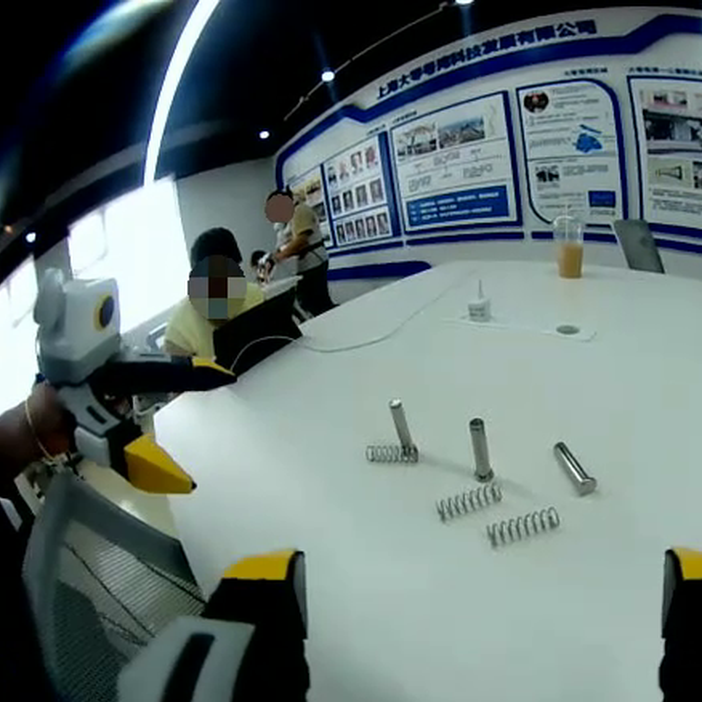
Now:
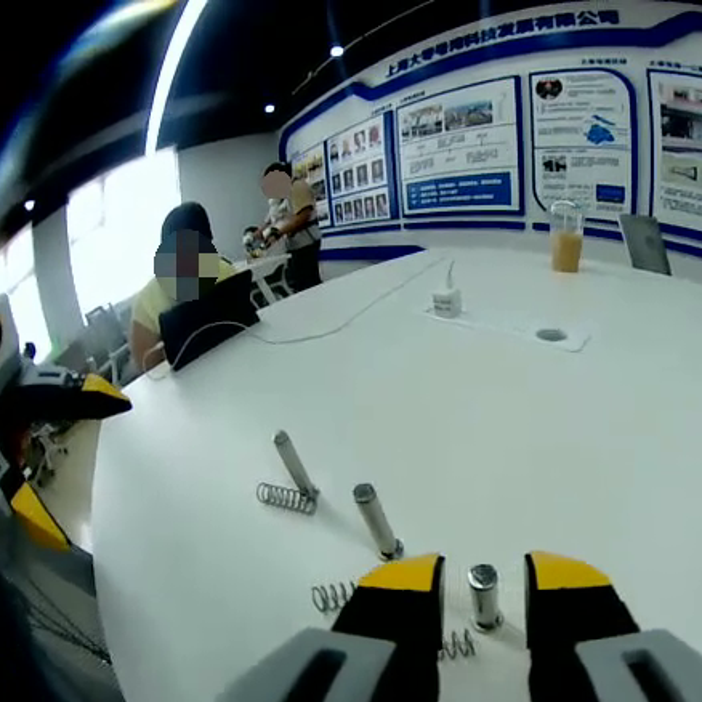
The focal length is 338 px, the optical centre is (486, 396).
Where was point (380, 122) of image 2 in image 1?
[375, 143]
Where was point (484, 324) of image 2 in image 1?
[513, 325]
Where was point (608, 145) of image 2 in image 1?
[596, 152]
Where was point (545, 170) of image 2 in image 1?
[539, 181]
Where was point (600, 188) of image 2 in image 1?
[592, 194]
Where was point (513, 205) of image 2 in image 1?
[511, 216]
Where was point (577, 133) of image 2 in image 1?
[566, 143]
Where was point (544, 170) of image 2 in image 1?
[538, 181]
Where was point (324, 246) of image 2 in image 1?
[331, 266]
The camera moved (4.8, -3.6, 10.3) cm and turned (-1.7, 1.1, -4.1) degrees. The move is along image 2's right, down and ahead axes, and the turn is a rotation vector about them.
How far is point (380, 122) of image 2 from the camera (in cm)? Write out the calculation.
In image 1: (375, 143)
Lens distortion: too large to triangulate
Estimated depth ≈ 216.3 cm
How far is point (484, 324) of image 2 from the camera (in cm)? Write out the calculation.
In image 1: (513, 325)
Lens distortion: small
With the camera's turn undone = (513, 325) rotated by (1.7, -1.1, 4.1) degrees = (512, 316)
Parallax in x = 512 - 484 = 28 px
Pixels from centre = 512 - 486 = 26 px
Depth = (focal length × move right - pixels from centre × move ahead) / parallax = (338 × 4.8 - 26 × 10.3) / 28 = (1622.4 - 267.8) / 28 = 1354.6 / 28 = 48.4 cm
